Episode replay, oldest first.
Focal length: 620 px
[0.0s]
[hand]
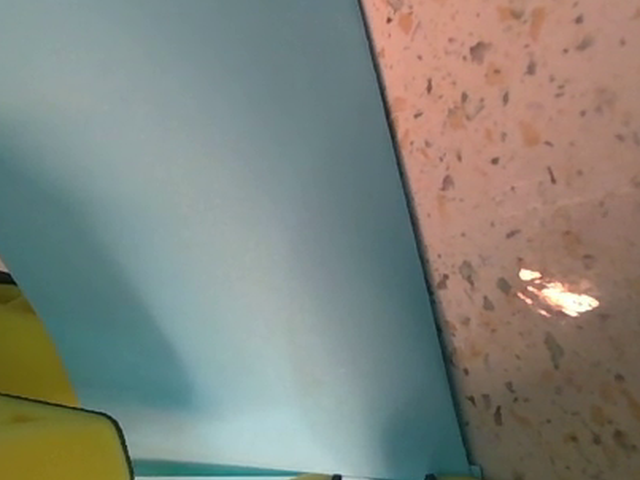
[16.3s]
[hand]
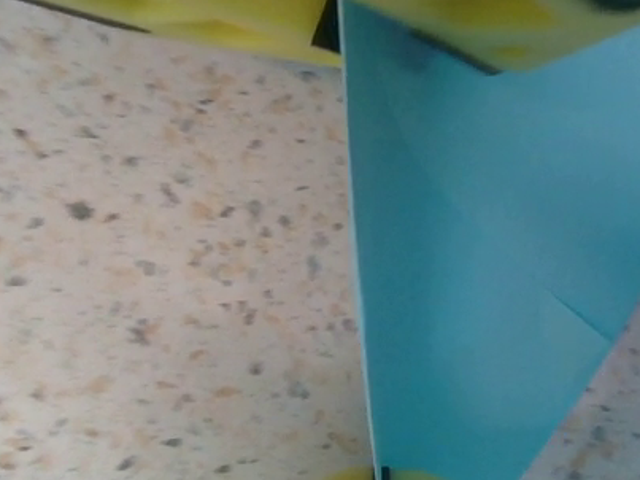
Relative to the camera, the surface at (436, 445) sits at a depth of 4.3 inches.
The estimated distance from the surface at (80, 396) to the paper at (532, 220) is 3.5 inches.
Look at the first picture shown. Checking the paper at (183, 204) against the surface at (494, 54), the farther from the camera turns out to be the paper at (183, 204).
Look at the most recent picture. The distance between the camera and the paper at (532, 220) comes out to 4.6 inches.
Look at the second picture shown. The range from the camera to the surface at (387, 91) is 4.8 inches.
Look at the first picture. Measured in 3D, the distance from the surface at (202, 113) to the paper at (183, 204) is 0.7 inches.
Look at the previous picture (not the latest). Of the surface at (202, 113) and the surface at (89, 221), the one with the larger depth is the surface at (89, 221).
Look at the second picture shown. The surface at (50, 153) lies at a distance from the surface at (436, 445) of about 3.4 inches.
